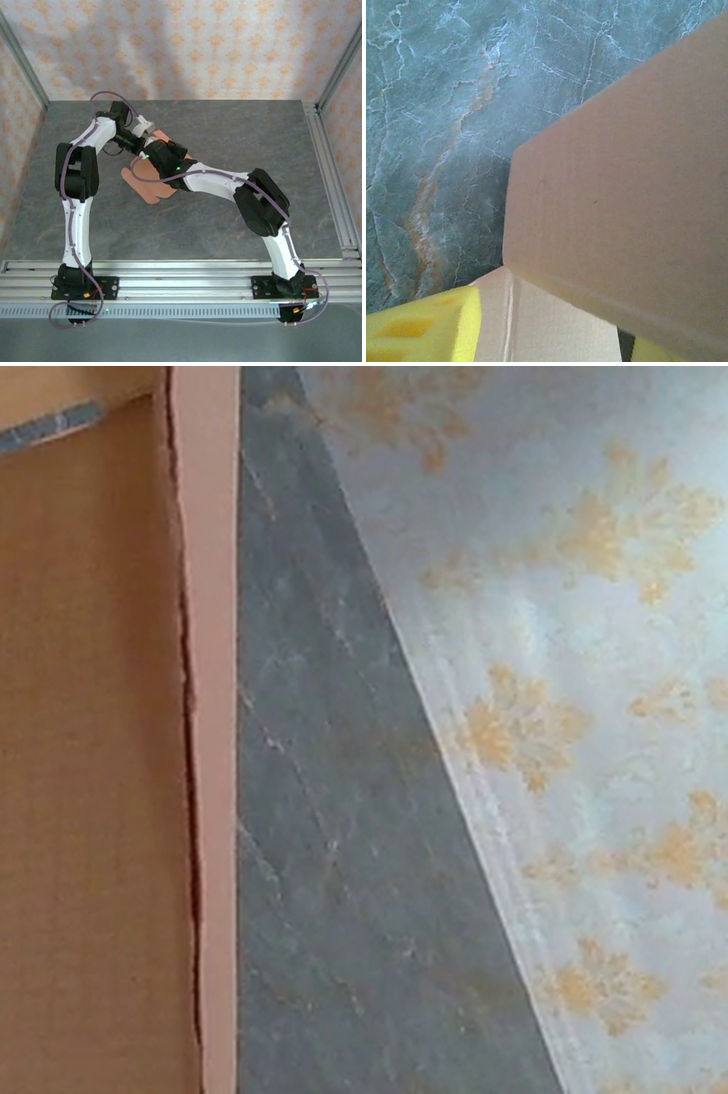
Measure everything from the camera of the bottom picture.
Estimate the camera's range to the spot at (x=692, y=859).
roughly 47.0 cm

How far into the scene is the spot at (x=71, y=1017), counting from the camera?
roughly 12.2 cm

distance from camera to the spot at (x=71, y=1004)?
roughly 12.3 cm

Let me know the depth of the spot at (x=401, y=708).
roughly 44.6 cm

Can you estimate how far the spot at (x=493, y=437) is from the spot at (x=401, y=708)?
roughly 10.8 cm

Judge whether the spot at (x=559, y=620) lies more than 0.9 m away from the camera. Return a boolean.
false

